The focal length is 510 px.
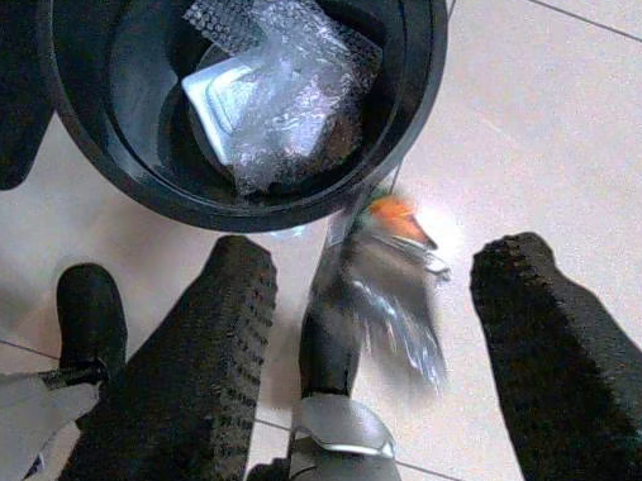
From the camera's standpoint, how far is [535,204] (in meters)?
0.573

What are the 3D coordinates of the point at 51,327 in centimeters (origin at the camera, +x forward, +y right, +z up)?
(58.5, -29.9, -9.6)

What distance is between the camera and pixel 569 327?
0.223ft

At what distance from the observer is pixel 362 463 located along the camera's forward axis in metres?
0.279

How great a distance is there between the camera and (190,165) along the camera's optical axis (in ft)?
1.606

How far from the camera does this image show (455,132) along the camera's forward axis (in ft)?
1.860

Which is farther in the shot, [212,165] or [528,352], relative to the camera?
[212,165]

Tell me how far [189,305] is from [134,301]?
0.539 meters

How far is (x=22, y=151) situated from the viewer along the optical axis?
52.3 centimetres

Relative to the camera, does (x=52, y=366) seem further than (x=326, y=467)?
Yes

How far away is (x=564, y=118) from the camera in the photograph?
0.565 meters

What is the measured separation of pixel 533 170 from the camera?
0.570m

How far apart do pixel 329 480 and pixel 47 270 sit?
1.463 feet

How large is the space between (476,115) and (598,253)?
213 millimetres

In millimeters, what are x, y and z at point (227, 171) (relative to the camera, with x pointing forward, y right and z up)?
(516, -93, 70)

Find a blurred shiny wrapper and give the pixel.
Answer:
(385, 281)

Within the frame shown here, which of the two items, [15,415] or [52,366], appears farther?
[52,366]
